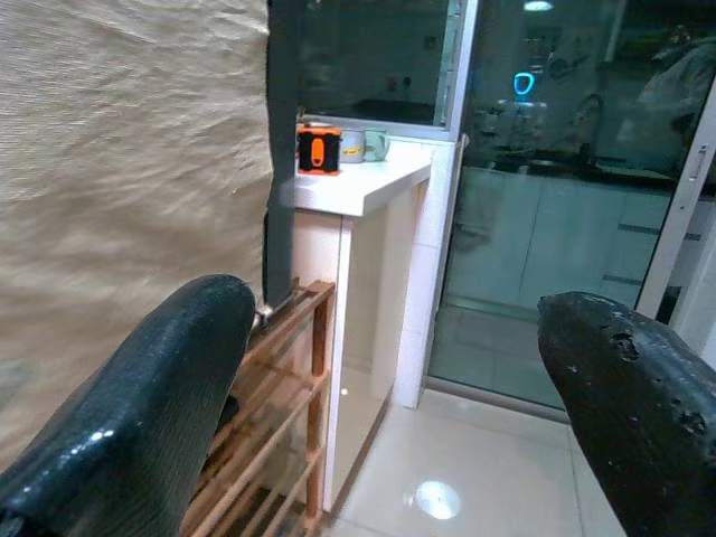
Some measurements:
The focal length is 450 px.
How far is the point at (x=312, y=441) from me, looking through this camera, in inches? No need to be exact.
Maybe 34 inches.
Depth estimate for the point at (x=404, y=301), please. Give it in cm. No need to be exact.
I'd estimate 115 centimeters.
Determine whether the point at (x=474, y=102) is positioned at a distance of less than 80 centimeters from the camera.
No
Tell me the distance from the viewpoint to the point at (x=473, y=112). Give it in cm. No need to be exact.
Roughly 114 centimeters.
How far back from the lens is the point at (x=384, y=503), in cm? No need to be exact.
About 101 centimeters.
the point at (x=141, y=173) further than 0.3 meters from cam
Yes
